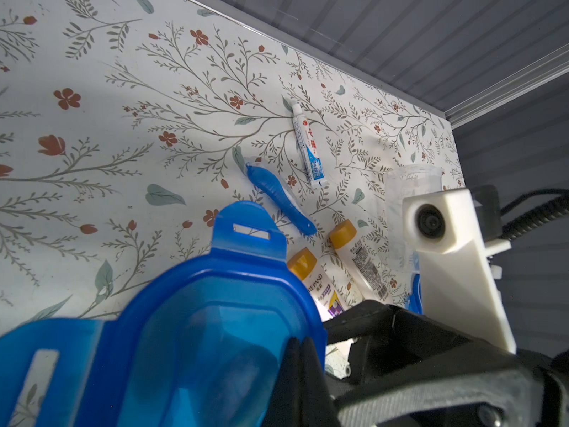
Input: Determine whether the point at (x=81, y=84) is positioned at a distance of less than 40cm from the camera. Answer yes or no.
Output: yes
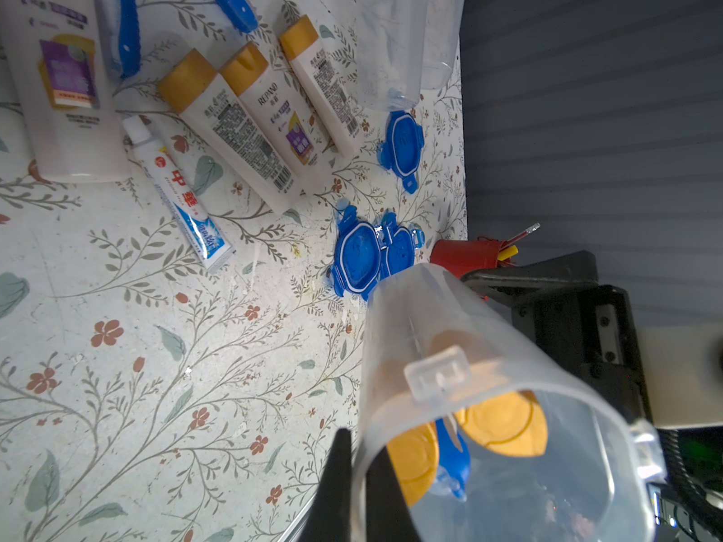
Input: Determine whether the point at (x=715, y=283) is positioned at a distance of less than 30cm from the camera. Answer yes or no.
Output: no
